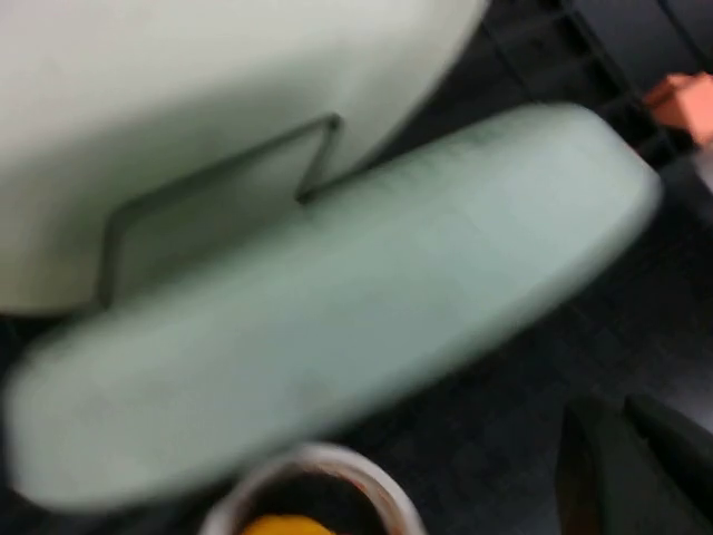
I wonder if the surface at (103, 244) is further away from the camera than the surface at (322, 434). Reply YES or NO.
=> NO
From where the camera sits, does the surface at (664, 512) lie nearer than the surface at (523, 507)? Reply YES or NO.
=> YES
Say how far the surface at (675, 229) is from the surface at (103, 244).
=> 328 millimeters
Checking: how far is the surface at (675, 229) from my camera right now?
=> 410 millimeters
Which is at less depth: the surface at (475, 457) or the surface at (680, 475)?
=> the surface at (680, 475)
